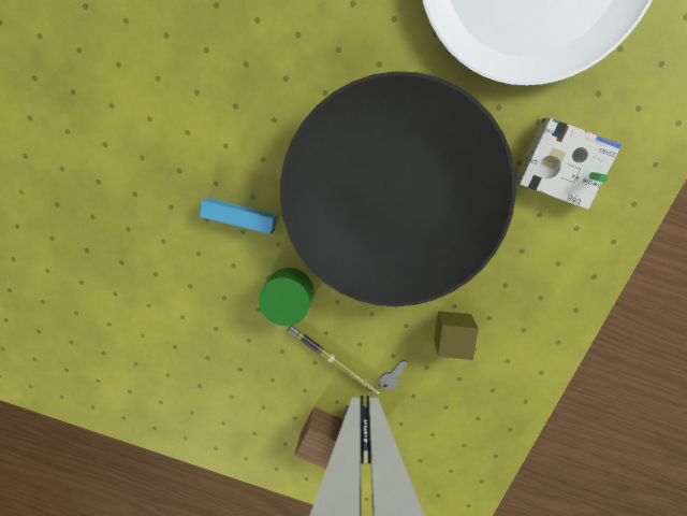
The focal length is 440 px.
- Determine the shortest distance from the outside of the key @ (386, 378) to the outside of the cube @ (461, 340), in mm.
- 34 millimetres
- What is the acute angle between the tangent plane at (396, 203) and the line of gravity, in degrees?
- 90°
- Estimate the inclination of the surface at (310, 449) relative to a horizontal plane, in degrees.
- 0°
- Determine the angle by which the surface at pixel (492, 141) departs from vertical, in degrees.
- 37°
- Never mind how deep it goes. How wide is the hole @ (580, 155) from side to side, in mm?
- 12 millimetres
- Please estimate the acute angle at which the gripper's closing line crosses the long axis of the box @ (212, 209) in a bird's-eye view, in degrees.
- 15°
